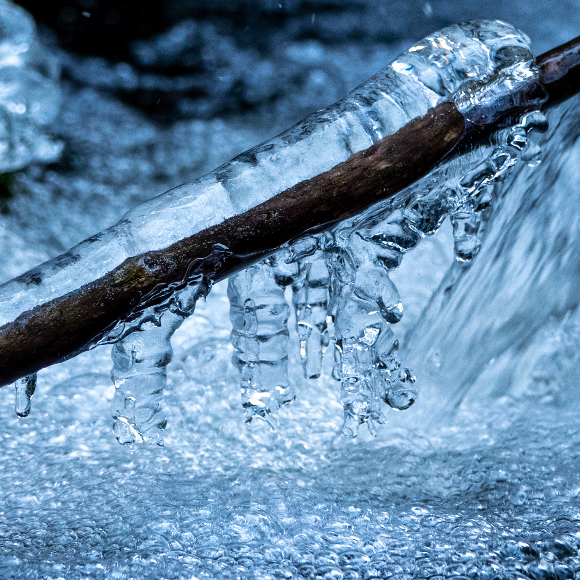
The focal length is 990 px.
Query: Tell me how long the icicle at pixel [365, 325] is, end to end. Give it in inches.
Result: 3.5 inches
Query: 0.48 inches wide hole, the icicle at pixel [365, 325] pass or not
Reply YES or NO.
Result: NO
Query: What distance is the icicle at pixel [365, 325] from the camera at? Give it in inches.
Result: 16.8 inches
